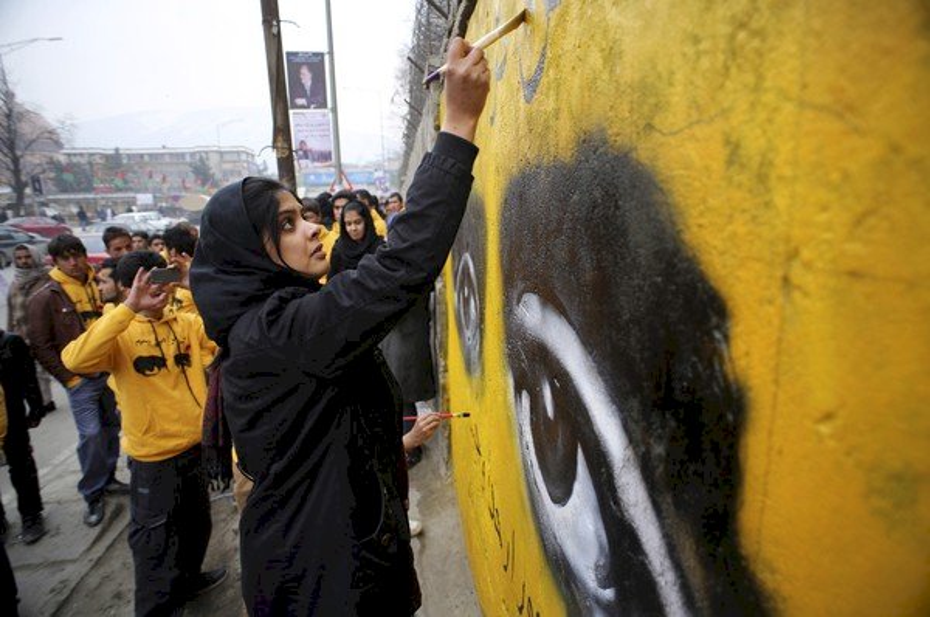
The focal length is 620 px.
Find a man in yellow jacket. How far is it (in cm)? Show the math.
Location: (82, 389)
Opposite edges: (55, 237), (101, 520)
Size in the image = sqrt((101 - 55)^2 + (520 - 237)^2) = 287 px
Real size ≈ 158.3 cm
Distance from the camera = focal length * real size / size in the image = 620 * 158.3 / 287 = 342.0 cm
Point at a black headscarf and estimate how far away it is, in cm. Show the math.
Location: (228, 299)
Opposite edges: (219, 486), (241, 182)
Size in the image = sqrt((241 - 219)^2 + (486 - 182)^2) = 305 px
Real size ≈ 69.4 cm
Distance from the camera = focal length * real size / size in the image = 620 * 69.4 / 305 = 141.1 cm
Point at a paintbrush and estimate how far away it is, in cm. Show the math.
Location: (484, 42)
Opposite edges: (423, 82), (526, 13)
Size in the image = sqrt((526 - 423)^2 + (82 - 13)^2) = 124 px
Real size ≈ 25.5 cm
Distance from the camera = focal length * real size / size in the image = 620 * 25.5 / 124 = 127.5 cm
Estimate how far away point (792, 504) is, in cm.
75.5
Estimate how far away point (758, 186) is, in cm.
77.2
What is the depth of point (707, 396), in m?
0.851
